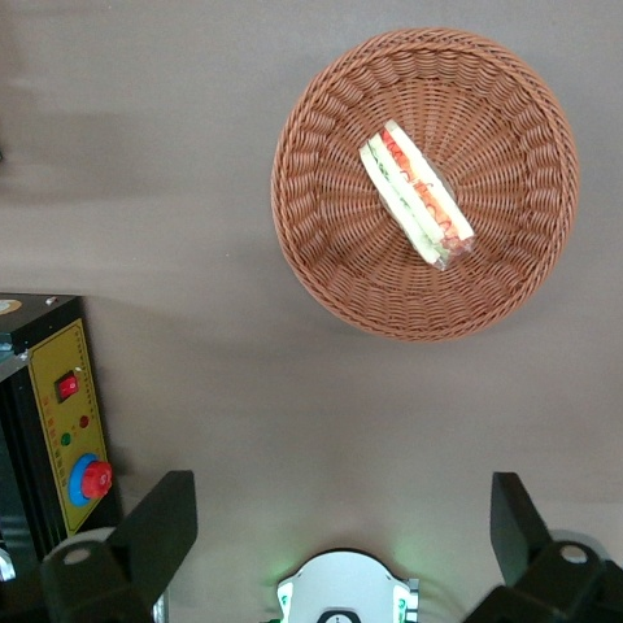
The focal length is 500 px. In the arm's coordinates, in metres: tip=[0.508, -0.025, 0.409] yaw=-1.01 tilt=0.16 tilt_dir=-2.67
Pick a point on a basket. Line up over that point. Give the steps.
Basket: pixel (483, 117)
Where the gripper would land: (375, 250)
Error right in the picture ≈ 0.109 m
Error up in the picture ≈ 0.131 m
Picture right, in the arm's axes = (cos(yaw), sin(yaw)) = (cos(-1.01), sin(-1.01)) = (0.532, -0.847)
Picture up, in the arm's axes = (-sin(yaw), cos(yaw)) = (0.847, 0.532)
Move = error right × picture right + error up × picture up = 0.109 × (0.532, -0.847) + 0.131 × (0.847, 0.532) = (0.169, -0.023) m
Goal = tip + move = (0.508, -0.025) + (0.169, -0.023) = (0.677, -0.048) m
Length of the move = √(0.169² + (-0.023)²) = 0.171 m
Already lined up (within 0.02 m)? 0.171 ≥ 0.02, so no
